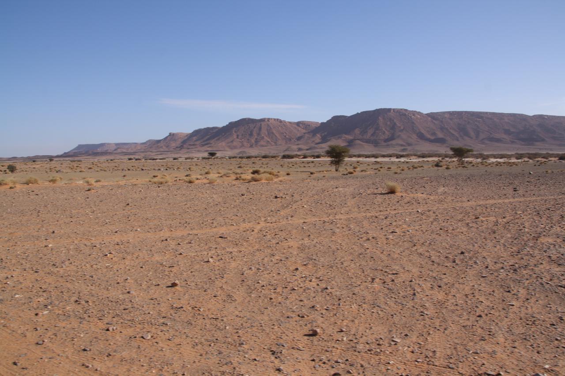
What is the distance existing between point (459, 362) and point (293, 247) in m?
6.26

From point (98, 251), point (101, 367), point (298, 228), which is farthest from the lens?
point (298, 228)

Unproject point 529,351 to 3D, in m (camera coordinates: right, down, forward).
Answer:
(3.12, 2.07, 5.54)

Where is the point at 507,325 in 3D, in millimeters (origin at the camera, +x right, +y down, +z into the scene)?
(3216, 1976, 6281)

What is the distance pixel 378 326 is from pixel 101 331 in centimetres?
397

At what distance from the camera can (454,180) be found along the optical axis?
1201 inches

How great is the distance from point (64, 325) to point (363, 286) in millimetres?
4977

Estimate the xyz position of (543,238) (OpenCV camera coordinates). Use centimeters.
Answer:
(679, 131, 1143)

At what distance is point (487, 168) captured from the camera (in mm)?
49250

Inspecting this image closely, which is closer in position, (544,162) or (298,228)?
(298,228)

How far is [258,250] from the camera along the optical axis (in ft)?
36.3

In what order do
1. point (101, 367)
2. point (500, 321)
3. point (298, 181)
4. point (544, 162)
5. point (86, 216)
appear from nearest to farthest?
1. point (101, 367)
2. point (500, 321)
3. point (86, 216)
4. point (298, 181)
5. point (544, 162)

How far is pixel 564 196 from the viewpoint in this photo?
64.2 feet

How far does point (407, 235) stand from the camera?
40.7 feet

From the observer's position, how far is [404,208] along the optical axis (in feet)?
58.2

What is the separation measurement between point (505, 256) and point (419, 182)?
2058 cm

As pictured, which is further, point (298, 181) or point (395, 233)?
point (298, 181)

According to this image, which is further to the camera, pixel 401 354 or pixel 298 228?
pixel 298 228

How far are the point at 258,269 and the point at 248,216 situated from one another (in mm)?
7170

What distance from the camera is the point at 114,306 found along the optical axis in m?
7.21

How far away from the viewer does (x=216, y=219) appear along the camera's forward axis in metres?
15.8

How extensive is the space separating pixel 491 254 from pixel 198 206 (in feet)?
41.0

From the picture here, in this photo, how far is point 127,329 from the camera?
249 inches
